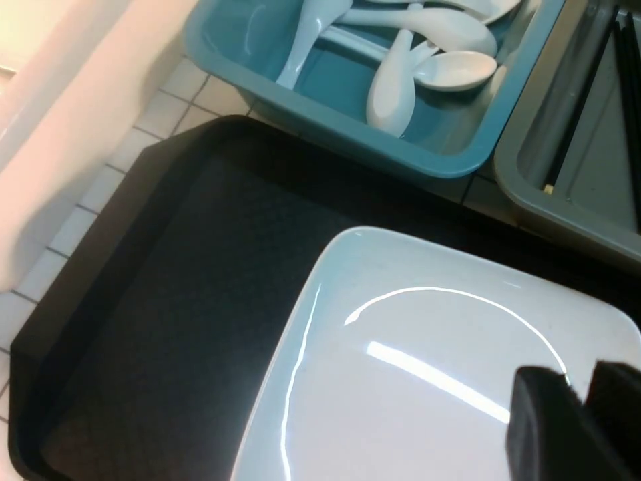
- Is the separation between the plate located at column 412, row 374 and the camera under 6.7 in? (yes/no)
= no
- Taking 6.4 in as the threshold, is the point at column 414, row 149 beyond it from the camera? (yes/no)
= yes
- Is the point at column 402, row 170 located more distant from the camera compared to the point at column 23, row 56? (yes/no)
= no
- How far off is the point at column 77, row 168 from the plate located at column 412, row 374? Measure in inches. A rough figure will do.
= 11
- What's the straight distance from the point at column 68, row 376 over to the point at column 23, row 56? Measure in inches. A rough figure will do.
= 11
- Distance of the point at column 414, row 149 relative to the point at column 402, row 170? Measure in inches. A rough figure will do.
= 2
